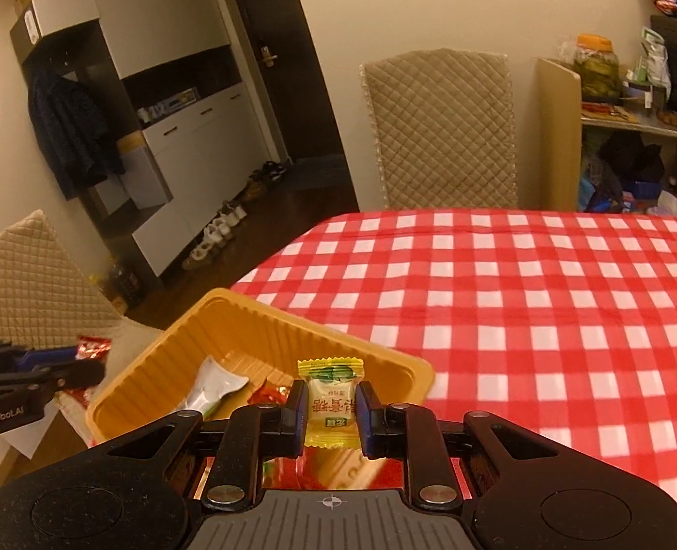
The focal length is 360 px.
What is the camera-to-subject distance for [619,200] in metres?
0.79

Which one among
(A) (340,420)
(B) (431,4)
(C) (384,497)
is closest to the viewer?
(C) (384,497)

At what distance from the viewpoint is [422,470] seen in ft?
0.21

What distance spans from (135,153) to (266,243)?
3.291 ft

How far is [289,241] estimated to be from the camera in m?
2.11

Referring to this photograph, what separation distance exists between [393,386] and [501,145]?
91.6 cm

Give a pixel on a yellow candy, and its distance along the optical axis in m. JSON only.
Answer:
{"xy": [332, 404], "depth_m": 0.133}

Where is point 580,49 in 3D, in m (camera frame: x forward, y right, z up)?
(0.707, 0.686, 0.660)

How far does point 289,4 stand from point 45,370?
304.8 cm

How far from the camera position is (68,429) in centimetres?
129.8

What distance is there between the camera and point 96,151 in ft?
5.24

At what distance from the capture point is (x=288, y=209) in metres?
2.45

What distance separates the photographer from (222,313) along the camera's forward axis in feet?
1.26

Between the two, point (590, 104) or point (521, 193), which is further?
point (521, 193)

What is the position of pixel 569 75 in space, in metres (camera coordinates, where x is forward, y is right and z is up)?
(0.623, 0.536, 0.478)

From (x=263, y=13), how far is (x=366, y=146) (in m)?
2.12

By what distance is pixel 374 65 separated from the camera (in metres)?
0.90

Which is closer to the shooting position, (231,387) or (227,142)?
(231,387)
